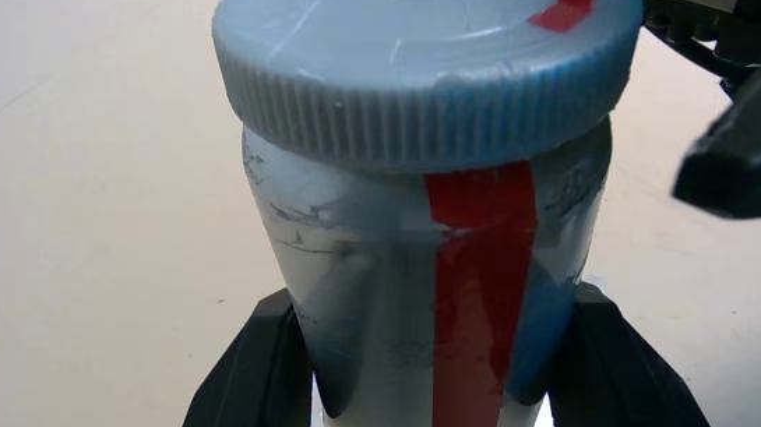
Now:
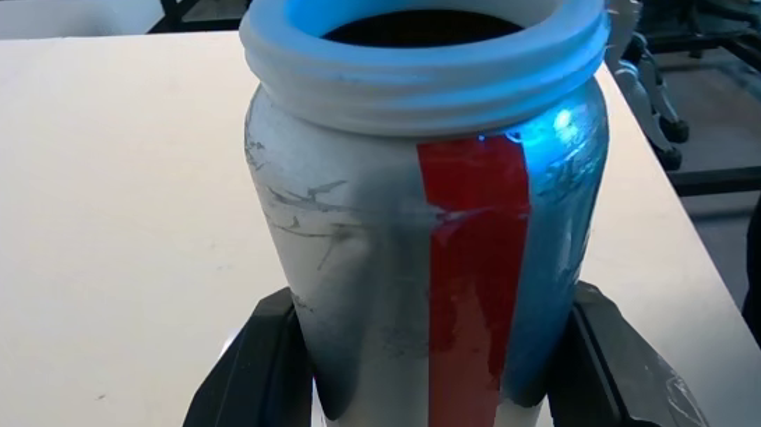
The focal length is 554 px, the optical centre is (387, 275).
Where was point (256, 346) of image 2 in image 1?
on the gripper
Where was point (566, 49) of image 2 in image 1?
moved
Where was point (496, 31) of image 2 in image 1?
moved
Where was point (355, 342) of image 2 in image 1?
on the gripper
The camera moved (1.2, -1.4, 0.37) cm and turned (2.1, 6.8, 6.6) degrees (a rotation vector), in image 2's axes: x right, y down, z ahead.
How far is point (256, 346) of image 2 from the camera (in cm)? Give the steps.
In image 1: it moves with the camera, so can't triangulate
Depth by eye ≈ 9.4 cm
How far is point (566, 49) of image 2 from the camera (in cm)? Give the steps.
In image 1: it moved, so can't triangulate
Depth by eye ≈ 6.0 cm
